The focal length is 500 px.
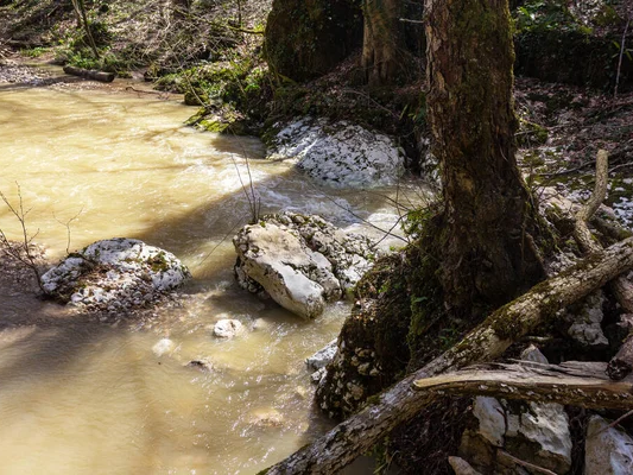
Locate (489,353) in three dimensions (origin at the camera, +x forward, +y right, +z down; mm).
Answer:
(2510, 866, 579)

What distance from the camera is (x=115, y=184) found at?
7890mm

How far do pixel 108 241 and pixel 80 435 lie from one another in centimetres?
274

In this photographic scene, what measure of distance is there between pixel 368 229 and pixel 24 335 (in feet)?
13.5

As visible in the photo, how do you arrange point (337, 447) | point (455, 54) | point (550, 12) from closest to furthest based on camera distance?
1. point (337, 447)
2. point (455, 54)
3. point (550, 12)

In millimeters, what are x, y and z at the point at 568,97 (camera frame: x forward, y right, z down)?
(7892, 3937, -2185)

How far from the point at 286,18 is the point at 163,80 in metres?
5.12

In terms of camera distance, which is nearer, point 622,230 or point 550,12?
point 622,230

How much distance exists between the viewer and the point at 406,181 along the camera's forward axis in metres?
8.06

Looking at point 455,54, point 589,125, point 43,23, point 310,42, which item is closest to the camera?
point 455,54

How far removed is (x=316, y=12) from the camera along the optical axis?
1068 cm

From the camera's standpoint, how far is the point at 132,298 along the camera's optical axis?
16.7 ft

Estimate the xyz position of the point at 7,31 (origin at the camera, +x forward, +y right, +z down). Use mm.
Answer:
(21272, -13488, -8999)

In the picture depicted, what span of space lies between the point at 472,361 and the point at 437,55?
5.40 feet

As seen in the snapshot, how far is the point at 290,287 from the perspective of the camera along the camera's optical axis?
492 cm

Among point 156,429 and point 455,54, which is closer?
point 455,54

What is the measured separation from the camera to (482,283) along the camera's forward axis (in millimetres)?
3022

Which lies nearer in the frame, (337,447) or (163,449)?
(337,447)

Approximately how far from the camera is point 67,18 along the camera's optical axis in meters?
21.9

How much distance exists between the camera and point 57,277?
5.20 metres

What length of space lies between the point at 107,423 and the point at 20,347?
142 centimetres

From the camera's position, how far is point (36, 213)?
6925 millimetres

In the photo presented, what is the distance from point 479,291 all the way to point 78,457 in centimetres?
278
